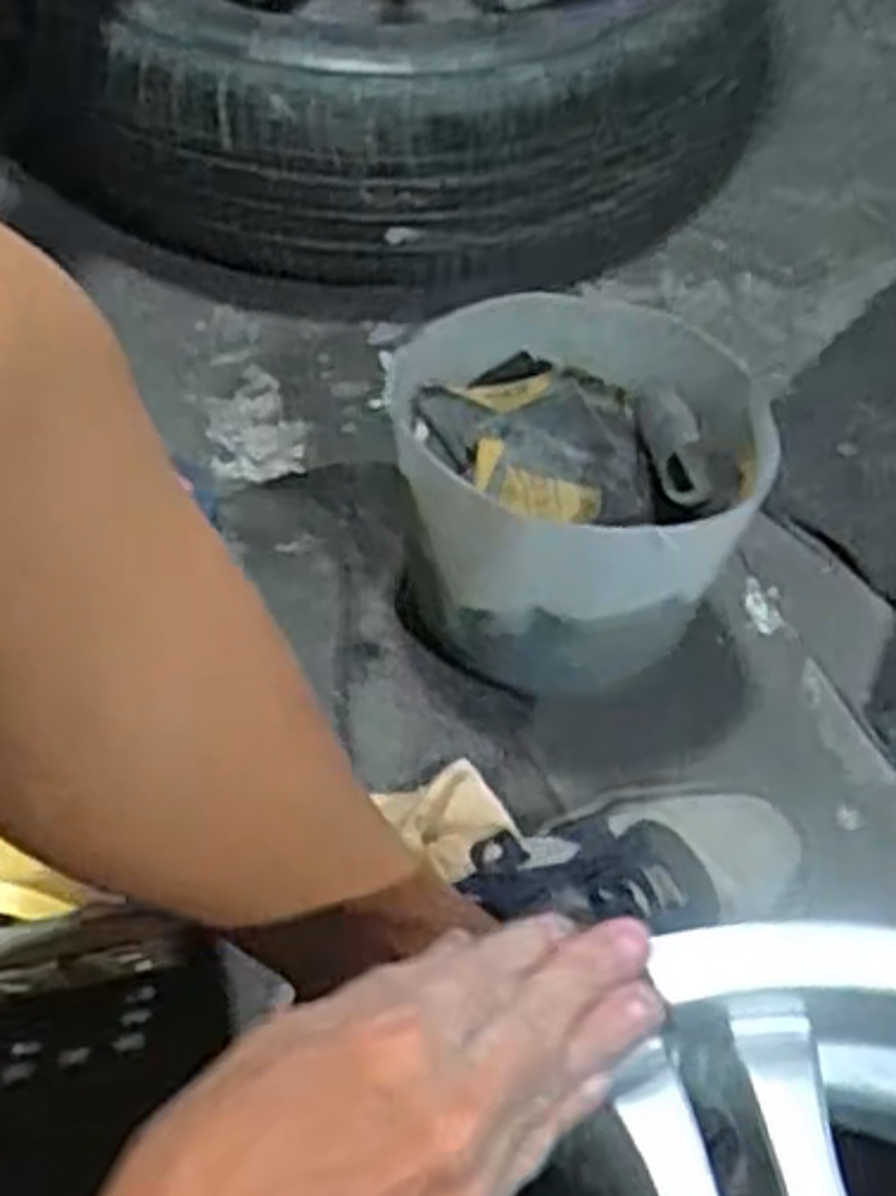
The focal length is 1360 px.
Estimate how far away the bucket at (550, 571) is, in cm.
69.2
